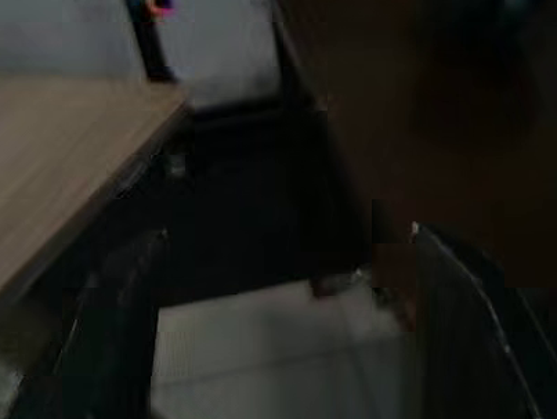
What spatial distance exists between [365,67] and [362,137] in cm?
9.1

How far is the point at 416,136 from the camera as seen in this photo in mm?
316

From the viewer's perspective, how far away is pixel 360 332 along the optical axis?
1069mm

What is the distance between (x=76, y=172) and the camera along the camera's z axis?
32.1cm

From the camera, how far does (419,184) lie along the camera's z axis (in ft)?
0.925

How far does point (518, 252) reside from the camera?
9.34 inches

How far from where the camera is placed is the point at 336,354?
1035mm

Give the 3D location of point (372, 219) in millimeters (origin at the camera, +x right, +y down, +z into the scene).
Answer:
(43, 4, 268)

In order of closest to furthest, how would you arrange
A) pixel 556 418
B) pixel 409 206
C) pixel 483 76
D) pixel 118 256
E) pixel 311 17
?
1. pixel 556 418
2. pixel 118 256
3. pixel 409 206
4. pixel 483 76
5. pixel 311 17

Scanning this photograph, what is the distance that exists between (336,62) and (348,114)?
0.076 meters

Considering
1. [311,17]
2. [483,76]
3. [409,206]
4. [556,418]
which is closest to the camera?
[556,418]

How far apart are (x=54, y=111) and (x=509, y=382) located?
37.5 centimetres

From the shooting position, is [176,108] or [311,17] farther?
[311,17]

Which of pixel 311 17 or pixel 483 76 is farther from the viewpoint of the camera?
pixel 311 17

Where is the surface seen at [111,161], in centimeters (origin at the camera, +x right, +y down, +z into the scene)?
(-9.6, -2.7, 32.3)

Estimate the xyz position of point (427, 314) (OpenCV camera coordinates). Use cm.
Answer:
(2.7, 1.9, 10.6)

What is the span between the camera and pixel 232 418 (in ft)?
3.172

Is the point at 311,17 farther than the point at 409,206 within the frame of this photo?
Yes

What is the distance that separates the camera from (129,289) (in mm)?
85

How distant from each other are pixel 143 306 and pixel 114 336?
14 mm

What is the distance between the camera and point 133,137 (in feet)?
1.117

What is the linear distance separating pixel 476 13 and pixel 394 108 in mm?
80

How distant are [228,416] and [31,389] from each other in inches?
37.73
